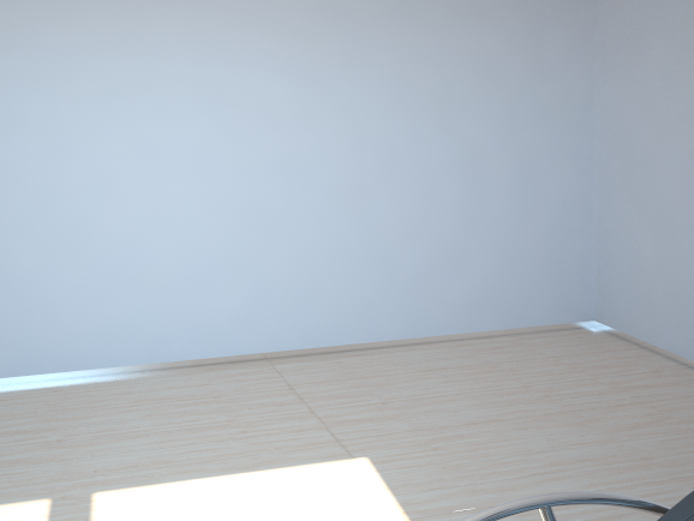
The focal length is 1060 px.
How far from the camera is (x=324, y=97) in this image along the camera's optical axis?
21.5 ft

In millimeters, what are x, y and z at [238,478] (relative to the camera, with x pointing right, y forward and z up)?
(-474, 4690, -952)

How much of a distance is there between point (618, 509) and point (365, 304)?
2.85 metres

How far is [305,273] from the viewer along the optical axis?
263 inches

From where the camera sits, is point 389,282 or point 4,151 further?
point 389,282

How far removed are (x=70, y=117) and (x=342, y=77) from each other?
1.64 metres

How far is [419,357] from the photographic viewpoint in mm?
6637

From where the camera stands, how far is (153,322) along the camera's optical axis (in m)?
6.45

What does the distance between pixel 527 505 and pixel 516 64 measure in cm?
467

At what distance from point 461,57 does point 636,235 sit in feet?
5.22

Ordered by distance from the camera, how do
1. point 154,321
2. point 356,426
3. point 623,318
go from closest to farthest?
point 356,426 → point 154,321 → point 623,318

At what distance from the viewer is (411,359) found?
6585 mm

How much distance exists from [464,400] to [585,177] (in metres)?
2.16

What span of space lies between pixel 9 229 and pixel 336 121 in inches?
80.3

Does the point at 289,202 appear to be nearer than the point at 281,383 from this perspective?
No

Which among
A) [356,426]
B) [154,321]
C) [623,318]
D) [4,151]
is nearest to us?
[356,426]

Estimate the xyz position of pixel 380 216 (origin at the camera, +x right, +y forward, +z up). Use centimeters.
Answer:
(21, 676, 28)

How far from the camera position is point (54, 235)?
20.4 feet

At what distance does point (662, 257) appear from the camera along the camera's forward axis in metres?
6.45

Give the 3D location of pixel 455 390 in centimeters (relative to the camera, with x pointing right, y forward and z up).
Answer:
(60, 591, -72)

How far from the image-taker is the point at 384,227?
267 inches

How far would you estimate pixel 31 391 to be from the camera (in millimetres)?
6103

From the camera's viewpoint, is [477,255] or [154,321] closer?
[154,321]
